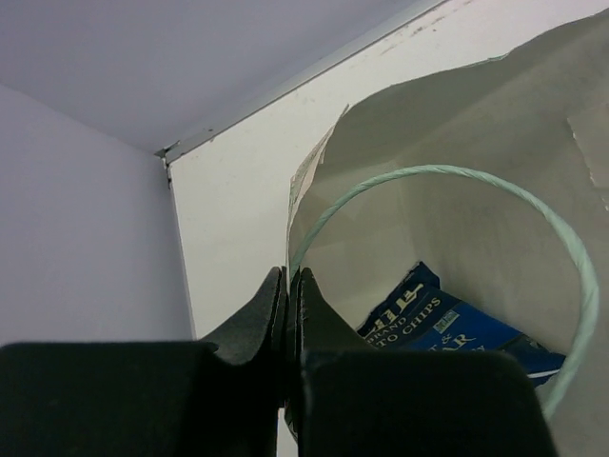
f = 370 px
Tell me how far into the scene the spot at pixel column 189, row 275 sits, measured from the camera.
542 mm

Tell me how far into the scene the spot at pixel column 500, row 26 sits, measured from the camera.
411 mm

Quick one: depth of the spot at pixel column 65, row 222?
452 mm

What's the depth to the spot at pixel column 258, row 228?
506 mm

How far back from the lens is the spot at pixel column 46, row 52?
422 mm

Estimate, in the real 3D scene, the distance from the spot at pixel column 65, row 222 to the spot at pixel column 500, row 26.
561 mm

Find the depth of the spot at pixel column 18, row 128.
444 mm

the spot at pixel column 200, row 226 further than 200 mm from cam
Reply YES or NO.
YES

